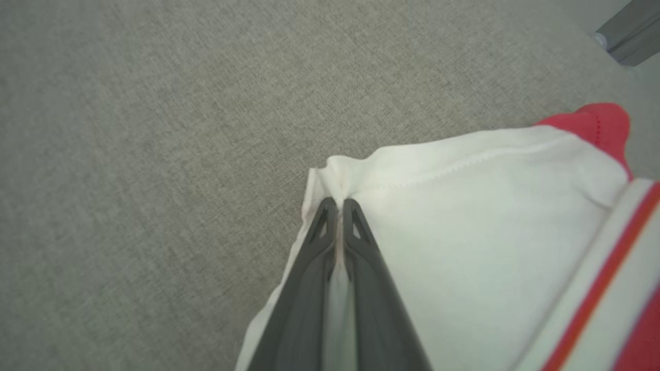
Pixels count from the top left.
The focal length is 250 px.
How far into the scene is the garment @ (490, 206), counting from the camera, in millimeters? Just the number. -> 105
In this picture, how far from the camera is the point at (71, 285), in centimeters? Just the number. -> 8.9
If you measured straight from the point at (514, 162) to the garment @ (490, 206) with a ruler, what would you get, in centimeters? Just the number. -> 2.4
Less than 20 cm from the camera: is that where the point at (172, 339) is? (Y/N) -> Y
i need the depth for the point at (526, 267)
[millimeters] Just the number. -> 102
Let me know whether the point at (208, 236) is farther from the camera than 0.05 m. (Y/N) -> Y
